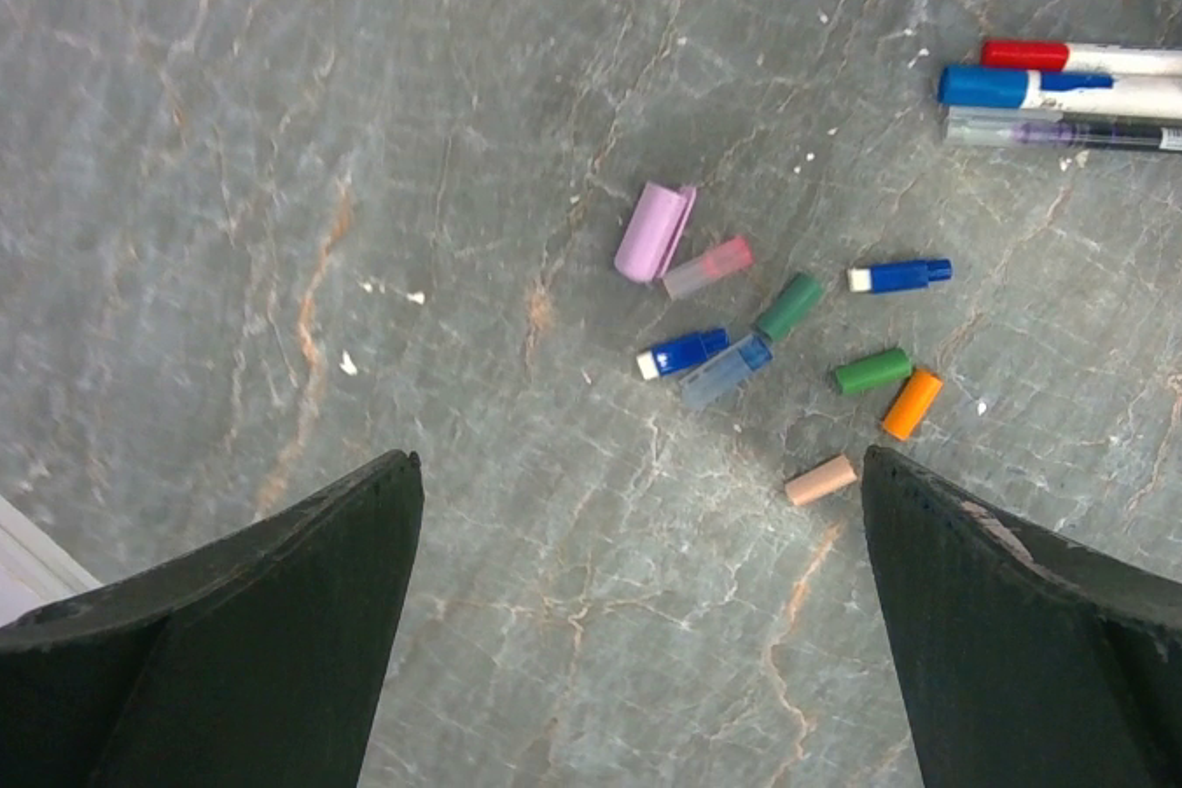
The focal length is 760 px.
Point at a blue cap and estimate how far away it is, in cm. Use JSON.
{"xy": [973, 84], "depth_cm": 29.5}
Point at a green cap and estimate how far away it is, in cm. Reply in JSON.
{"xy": [798, 297], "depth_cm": 32.0}
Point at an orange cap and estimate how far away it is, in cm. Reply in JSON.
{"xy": [906, 413], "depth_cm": 32.5}
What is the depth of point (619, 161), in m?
0.327
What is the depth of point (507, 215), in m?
0.335
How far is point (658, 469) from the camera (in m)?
0.349
